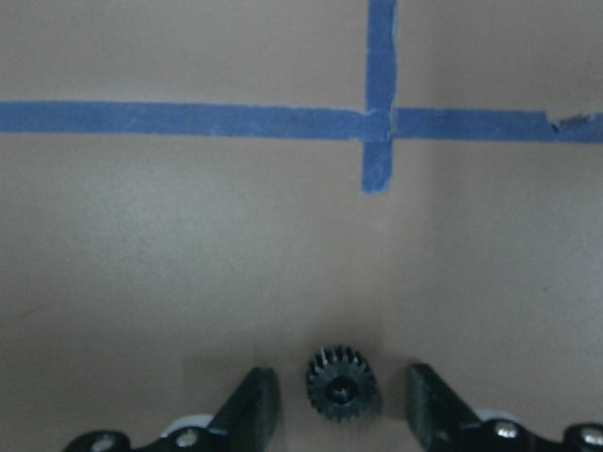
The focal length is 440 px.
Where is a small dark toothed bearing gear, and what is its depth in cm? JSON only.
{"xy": [340, 379], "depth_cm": 14.3}
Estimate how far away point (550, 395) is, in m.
0.151
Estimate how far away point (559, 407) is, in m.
0.152
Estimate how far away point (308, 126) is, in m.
0.139
